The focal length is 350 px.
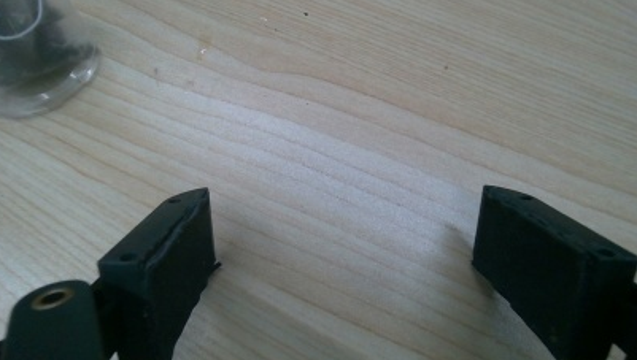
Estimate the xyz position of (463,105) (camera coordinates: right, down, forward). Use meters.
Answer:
(0.055, -0.028, 0.131)

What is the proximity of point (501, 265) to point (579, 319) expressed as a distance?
0.77 inches

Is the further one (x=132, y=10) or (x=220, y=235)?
(x=132, y=10)

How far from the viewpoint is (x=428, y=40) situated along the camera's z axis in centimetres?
14.6

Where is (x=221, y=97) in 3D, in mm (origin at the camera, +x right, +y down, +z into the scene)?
(-37, -32, 131)

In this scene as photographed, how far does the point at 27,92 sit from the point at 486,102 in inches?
6.83

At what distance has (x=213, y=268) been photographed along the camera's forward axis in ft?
0.328

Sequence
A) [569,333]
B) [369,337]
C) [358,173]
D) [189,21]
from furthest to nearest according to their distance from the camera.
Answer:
[189,21] > [358,173] > [369,337] > [569,333]

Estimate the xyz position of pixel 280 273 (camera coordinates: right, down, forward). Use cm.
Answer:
(-1.1, 2.8, 10.2)

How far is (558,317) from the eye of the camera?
0.067 m

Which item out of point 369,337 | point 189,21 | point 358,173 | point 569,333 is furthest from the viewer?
point 189,21

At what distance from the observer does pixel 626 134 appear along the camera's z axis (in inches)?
4.92

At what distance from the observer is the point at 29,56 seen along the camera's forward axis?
0.123 meters

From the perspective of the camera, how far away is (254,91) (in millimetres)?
133

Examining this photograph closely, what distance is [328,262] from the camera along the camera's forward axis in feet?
0.340

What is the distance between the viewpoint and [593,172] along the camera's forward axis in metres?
0.118

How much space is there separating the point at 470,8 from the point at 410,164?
8.8 centimetres

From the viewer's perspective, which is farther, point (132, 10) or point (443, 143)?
point (132, 10)

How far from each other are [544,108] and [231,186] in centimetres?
11.9

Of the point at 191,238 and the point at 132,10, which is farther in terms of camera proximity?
the point at 132,10

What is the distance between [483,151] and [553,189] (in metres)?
0.025

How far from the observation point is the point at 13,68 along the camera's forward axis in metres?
0.123

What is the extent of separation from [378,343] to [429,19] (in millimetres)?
133
